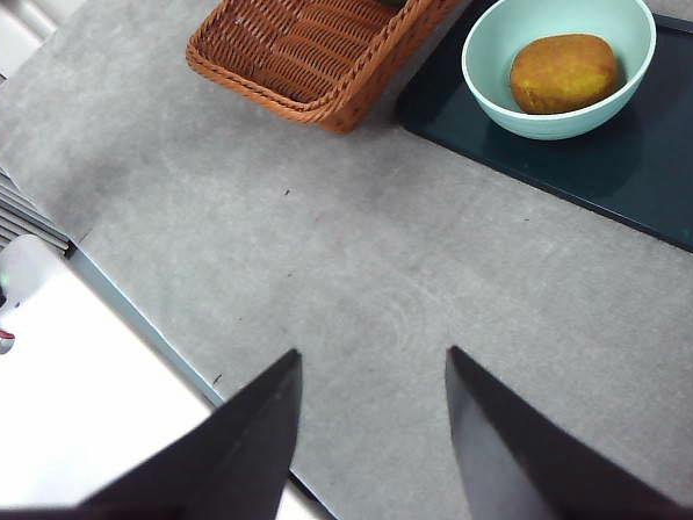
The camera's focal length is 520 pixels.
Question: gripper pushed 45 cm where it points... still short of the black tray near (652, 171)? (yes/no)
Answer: no

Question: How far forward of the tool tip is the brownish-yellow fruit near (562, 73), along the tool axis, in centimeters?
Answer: 26.0 cm

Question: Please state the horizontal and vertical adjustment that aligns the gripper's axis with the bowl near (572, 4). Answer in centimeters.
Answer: 14.3 cm right / 9.3 cm up

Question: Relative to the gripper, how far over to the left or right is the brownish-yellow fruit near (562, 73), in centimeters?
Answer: 12.6 cm right

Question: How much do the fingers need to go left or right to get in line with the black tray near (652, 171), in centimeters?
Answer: 18.3 cm right

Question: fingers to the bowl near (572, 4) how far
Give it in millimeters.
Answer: 350 mm

